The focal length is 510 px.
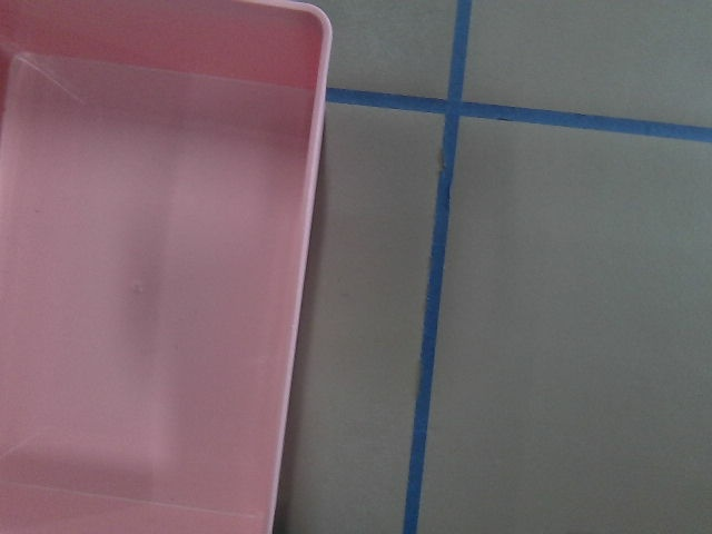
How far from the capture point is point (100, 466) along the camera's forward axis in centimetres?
36.3

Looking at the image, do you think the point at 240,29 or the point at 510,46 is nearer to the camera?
the point at 240,29

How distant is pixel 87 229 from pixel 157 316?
7.8cm

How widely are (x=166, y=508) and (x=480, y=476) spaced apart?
0.732ft

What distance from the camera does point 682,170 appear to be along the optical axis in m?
0.364

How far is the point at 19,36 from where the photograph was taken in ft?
1.099

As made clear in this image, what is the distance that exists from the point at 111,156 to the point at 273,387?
7.79 inches

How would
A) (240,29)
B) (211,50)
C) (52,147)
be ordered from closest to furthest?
(240,29), (211,50), (52,147)

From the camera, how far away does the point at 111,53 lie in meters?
0.346

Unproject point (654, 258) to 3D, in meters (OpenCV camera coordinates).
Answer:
(0.211, -0.005, 0.365)

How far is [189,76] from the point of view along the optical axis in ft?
1.179

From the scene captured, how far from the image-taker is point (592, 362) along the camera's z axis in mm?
365

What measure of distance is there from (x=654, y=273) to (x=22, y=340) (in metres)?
0.449

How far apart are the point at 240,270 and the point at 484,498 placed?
0.237 m

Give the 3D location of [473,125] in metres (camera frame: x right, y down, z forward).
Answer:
(0.082, -0.099, 0.364)

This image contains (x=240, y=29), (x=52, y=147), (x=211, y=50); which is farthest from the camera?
(x=52, y=147)

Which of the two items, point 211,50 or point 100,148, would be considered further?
point 100,148

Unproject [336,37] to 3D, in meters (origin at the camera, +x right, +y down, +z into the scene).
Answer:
(-0.015, -0.161, 0.362)

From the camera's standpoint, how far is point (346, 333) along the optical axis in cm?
36.5

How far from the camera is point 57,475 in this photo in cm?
36.3

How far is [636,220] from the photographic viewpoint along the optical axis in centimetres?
36.4

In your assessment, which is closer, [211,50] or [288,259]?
[211,50]

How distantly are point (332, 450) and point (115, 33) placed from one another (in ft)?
1.010
